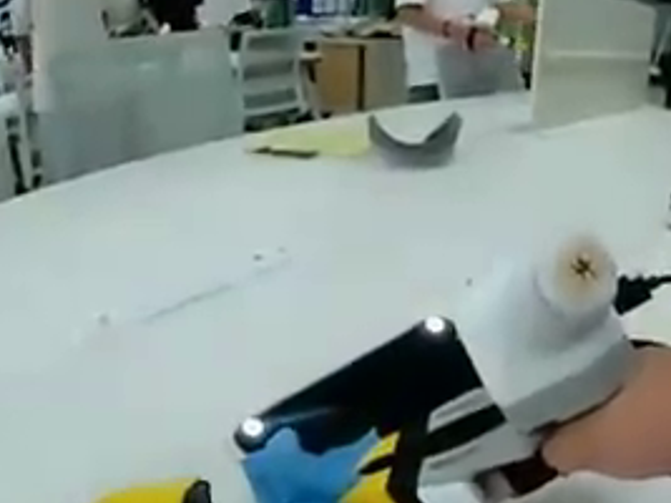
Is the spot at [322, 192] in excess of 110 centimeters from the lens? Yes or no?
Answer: no
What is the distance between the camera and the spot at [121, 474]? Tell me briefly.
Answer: Approximately 34 centimeters.
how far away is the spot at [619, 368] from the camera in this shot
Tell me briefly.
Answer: About 20 centimeters.
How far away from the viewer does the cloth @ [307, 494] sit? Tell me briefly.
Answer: Around 29 centimeters.
